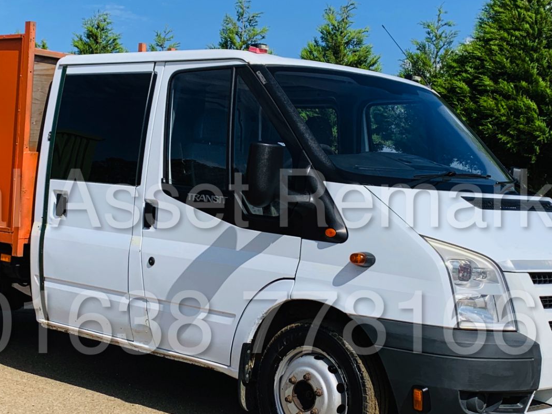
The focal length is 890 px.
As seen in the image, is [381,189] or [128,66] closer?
[381,189]

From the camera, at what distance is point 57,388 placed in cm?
642

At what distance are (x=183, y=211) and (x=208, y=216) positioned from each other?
21 cm

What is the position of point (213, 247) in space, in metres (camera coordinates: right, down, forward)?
(-0.37, 0.24, 5.25)

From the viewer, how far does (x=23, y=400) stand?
6.06m

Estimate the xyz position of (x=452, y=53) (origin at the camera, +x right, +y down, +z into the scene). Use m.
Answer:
(3.10, -2.70, 15.77)

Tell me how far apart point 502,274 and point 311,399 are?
1253 mm

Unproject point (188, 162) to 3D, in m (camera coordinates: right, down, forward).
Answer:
(-0.53, -0.27, 5.43)

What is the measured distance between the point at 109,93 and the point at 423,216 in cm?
245

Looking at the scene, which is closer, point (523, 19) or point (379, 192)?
point (379, 192)

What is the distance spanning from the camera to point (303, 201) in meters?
4.85

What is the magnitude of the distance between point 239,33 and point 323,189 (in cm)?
1142

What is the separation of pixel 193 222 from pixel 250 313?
67 centimetres

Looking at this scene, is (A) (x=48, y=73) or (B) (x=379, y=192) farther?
(A) (x=48, y=73)

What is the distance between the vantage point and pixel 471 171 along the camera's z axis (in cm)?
545

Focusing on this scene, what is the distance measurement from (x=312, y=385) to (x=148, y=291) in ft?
4.26

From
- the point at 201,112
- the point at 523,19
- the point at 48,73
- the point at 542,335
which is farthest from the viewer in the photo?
the point at 523,19

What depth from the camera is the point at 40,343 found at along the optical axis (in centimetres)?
812

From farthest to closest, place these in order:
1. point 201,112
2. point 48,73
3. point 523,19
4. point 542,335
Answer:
point 523,19, point 48,73, point 201,112, point 542,335

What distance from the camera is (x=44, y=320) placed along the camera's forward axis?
247 inches

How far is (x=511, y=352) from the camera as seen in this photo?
4.40 meters

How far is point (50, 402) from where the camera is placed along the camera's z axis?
603 cm

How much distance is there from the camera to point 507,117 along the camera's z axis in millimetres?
14102
